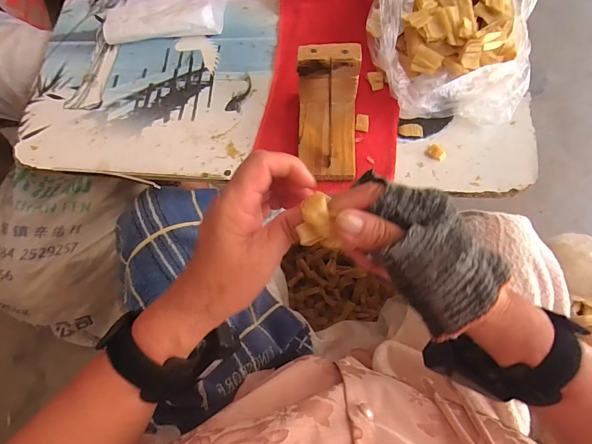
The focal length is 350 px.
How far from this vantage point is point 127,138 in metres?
0.410

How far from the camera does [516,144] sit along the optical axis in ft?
1.210

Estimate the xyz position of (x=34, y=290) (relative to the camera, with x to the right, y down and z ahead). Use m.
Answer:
(-0.511, 0.133, 0.676)

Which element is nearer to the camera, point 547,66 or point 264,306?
point 264,306

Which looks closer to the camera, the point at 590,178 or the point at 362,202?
the point at 362,202

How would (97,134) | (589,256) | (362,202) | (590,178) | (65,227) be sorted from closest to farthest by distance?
1. (362,202)
2. (97,134)
3. (589,256)
4. (65,227)
5. (590,178)

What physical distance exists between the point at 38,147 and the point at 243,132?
25.1 cm

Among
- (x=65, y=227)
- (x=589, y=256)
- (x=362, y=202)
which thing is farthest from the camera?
(x=65, y=227)

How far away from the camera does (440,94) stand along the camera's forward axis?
351 millimetres

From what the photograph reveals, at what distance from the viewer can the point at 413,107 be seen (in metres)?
0.360

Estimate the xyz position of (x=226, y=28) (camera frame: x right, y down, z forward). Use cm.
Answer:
(-8.8, -24.7, 44.2)

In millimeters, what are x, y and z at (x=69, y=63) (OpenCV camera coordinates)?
(-293, -205, 448)

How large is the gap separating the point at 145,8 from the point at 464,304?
0.515 meters

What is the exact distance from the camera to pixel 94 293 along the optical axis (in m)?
0.746

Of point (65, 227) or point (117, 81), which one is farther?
point (65, 227)

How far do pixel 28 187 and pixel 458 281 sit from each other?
789mm

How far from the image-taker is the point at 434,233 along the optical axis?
0.662ft

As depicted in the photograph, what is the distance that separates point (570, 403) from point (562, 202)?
2.498 feet

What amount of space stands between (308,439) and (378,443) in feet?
0.136

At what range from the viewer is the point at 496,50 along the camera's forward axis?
0.379 m

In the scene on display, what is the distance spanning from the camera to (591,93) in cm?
87.7

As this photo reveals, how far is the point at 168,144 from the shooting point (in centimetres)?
40.4

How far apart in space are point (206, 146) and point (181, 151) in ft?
0.096
